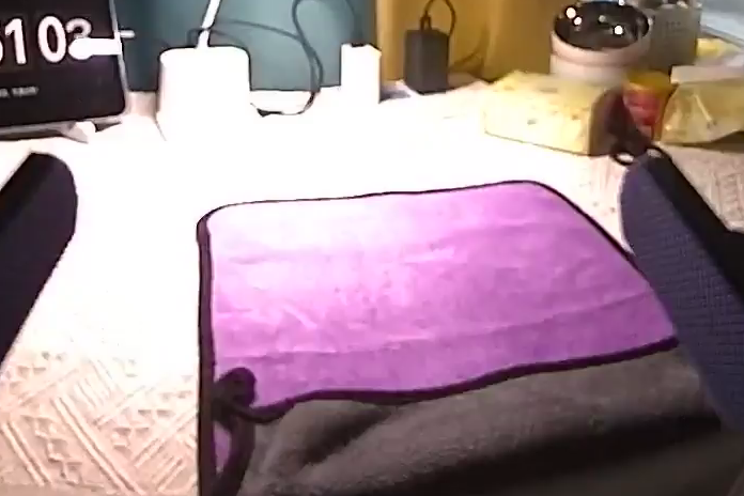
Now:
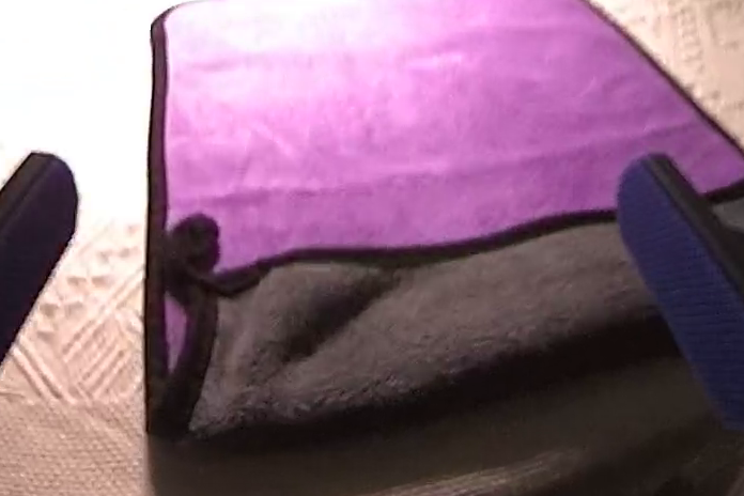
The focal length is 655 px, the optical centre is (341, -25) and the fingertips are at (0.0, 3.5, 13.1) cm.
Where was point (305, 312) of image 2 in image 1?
[319, 432]
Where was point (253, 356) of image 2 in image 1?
[281, 460]
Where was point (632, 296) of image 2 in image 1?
[568, 420]
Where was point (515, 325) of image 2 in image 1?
[474, 441]
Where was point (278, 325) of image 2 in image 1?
[300, 440]
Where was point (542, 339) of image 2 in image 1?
[493, 451]
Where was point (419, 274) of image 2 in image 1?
[406, 408]
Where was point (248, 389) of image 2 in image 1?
[276, 480]
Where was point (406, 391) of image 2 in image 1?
[392, 484]
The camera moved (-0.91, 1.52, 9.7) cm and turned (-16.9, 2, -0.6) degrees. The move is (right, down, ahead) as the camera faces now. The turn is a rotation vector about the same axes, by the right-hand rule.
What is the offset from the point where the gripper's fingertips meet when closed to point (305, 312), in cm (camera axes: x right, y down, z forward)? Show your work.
Same point in image 1: (319, 432)
Lens distortion: too large to triangulate
Estimated depth ≈ 19.9 cm
Right of the camera ≈ -1.2 cm
Down from the camera ≈ 11.3 cm
Offset = (right, down, depth) - fingertips = (-1.2, 11.3, 19.9) - (0.0, 3.5, 13.1) = (-1.2, 7.8, 6.8) cm
Between the fingers? no
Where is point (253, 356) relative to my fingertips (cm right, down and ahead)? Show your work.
Same point in image 1: (281, 460)
Lens distortion: too large to triangulate
Estimated depth ≈ 18.1 cm
Right of the camera ≈ -2.8 cm
Down from the camera ≈ 12.1 cm
Offset = (right, down, depth) - fingertips = (-2.8, 12.1, 18.1) - (0.0, 3.5, 13.1) = (-2.8, 8.6, 5.0) cm
Between the fingers? no
